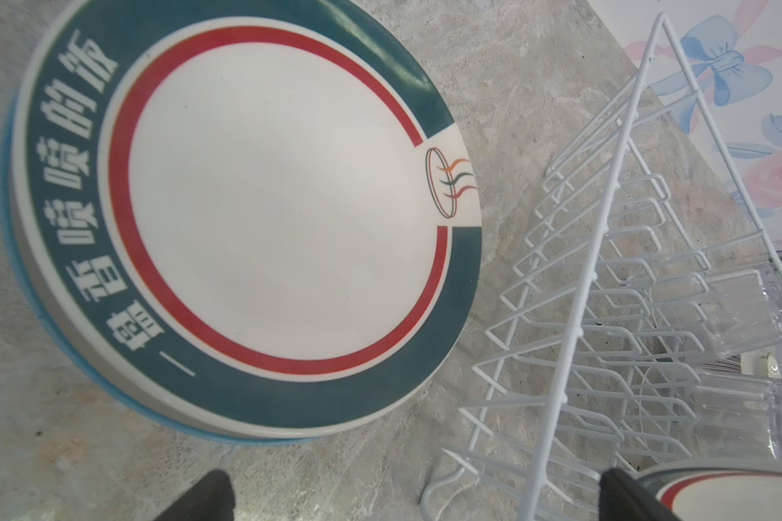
To look directly at the Chinese character @ (82,59), should a person facing the camera head-on turn right or left?
(a) left
(b) right
(b) right
If the gripper moves right in the camera's view, relative to the Chinese character @ (82,59) is it heading toward it or away from it?
(a) toward it
(b) away from it
(b) away from it
